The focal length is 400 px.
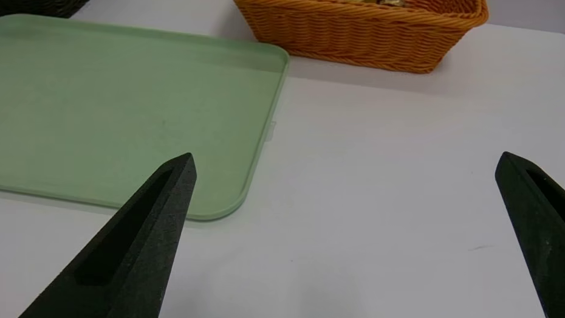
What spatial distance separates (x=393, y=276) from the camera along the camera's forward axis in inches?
11.31

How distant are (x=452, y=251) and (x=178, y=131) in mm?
275

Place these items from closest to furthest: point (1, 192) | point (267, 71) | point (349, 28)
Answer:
point (1, 192)
point (349, 28)
point (267, 71)

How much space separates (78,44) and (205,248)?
34.8 centimetres

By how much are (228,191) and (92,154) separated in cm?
13.6

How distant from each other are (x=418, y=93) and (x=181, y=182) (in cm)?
39.8

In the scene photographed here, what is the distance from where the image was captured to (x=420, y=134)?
0.402 metres

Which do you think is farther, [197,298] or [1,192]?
[1,192]

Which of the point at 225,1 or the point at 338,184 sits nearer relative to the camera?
the point at 338,184

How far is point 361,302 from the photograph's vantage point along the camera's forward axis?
0.272 m

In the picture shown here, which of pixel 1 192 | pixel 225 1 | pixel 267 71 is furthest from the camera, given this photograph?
pixel 225 1

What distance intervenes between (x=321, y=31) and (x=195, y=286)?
1.021ft

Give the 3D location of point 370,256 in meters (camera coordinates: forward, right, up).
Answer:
(0.299, 0.069, -0.076)

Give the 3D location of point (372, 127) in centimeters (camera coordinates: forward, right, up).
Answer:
(40.7, 9.4, 3.2)

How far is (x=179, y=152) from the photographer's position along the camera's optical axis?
37.8 centimetres

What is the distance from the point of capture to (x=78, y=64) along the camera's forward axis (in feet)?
1.565

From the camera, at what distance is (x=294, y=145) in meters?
0.388

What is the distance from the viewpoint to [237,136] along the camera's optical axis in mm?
394

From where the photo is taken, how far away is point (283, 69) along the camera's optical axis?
476 millimetres

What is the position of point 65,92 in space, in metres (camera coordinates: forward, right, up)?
(0.440, -0.230, 0.070)

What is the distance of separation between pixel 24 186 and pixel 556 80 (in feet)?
1.941

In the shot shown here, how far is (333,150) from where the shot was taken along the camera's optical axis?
0.383 meters

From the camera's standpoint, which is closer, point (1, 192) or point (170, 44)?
point (1, 192)
